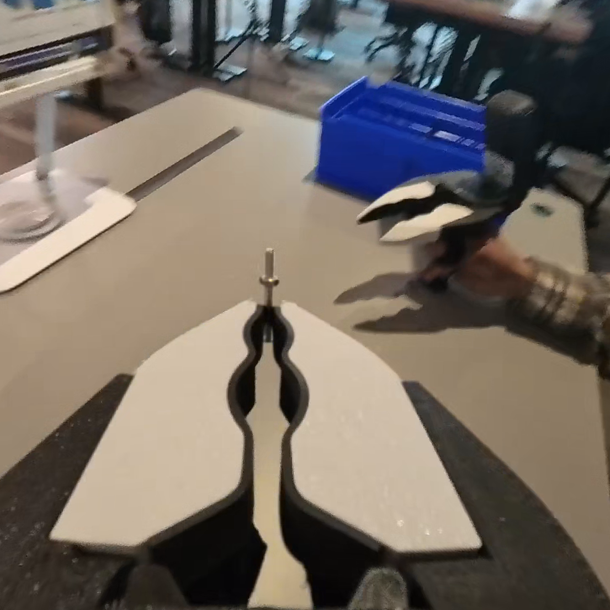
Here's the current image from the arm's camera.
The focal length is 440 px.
Question: By how much does the camera's distance to the white stand located at x=12, y=232 exceed its distance to the nut located at x=269, y=281?
Answer: 0.326 metres, approximately.

Question: Length of the straight line joining the point at x=435, y=199 and the point at x=290, y=285?
Answer: About 0.178 metres, straight-line.

Question: distance camera the blue bin located at x=402, y=140
Answer: Looks like 0.626 metres.

Question: I'd like the distance from the camera to the point at x=142, y=566.
Answer: It's about 0.056 metres away.

Question: Compute the depth of the point at x=269, y=308 in camera coordinates.
Answer: I'd say 0.132 metres.

